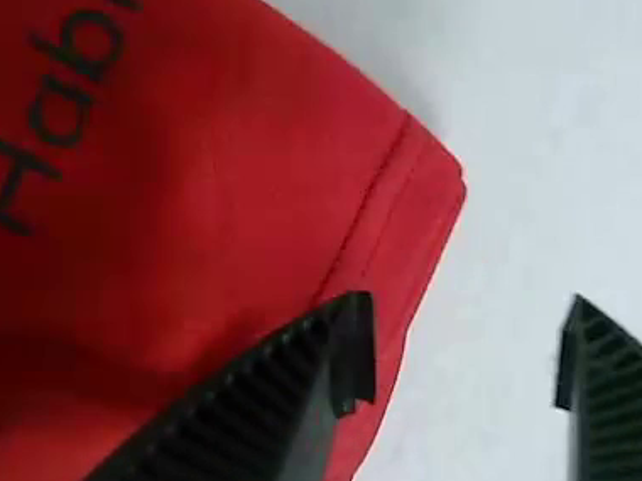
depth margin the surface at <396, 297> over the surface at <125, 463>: 80mm
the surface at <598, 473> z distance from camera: 86mm
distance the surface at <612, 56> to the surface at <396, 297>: 84mm
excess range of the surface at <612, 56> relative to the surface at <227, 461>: 91mm
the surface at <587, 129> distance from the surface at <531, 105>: 16mm
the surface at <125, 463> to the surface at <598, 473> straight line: 55mm
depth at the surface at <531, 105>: 186mm
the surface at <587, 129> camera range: 188mm
